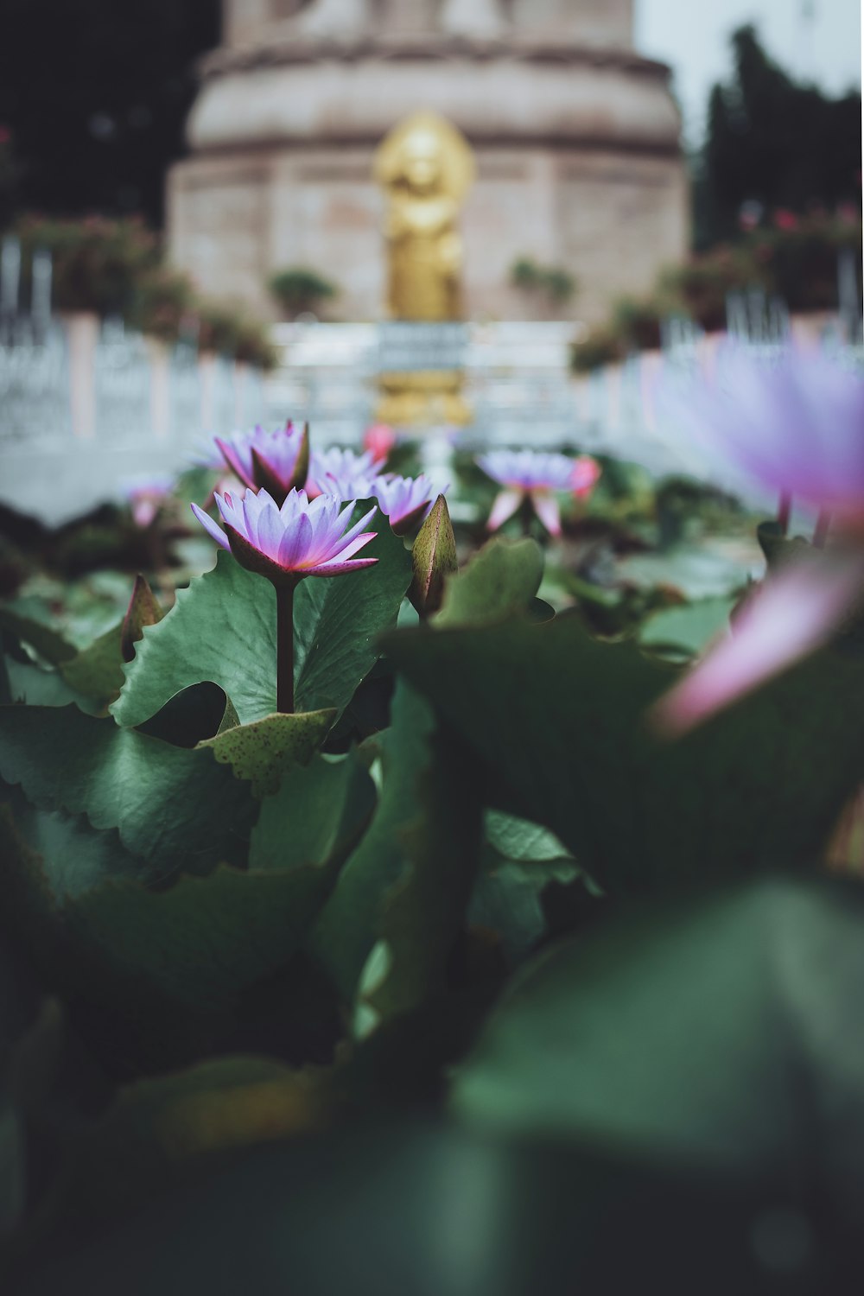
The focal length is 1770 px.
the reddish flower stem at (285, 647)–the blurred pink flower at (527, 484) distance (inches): 29
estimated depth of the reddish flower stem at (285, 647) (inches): 38
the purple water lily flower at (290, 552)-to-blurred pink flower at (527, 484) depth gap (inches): 28
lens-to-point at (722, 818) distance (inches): 30
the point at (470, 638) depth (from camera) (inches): 30
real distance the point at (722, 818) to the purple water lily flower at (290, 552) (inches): 12
